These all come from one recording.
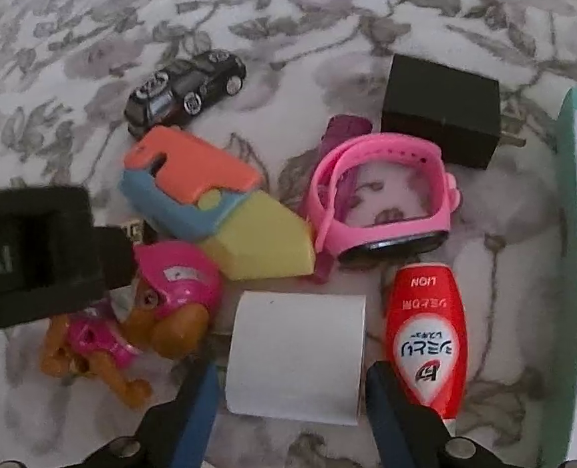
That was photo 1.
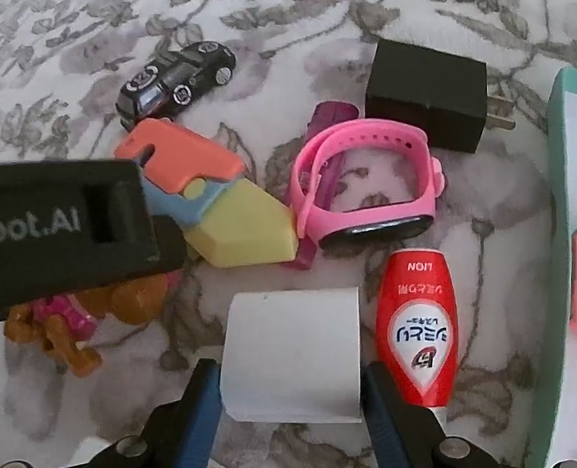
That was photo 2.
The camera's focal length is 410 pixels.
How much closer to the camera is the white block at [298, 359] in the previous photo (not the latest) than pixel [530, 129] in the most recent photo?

4.7 centimeters

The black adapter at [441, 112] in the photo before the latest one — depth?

approx. 15.6 centimeters

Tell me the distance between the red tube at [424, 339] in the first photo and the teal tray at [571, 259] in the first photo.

approx. 6.4 centimeters

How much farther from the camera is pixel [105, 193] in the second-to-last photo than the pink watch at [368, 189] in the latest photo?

3.3 centimeters

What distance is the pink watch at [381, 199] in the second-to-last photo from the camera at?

approx. 17.2 centimeters

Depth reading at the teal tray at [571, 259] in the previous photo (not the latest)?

approx. 12.4 centimeters

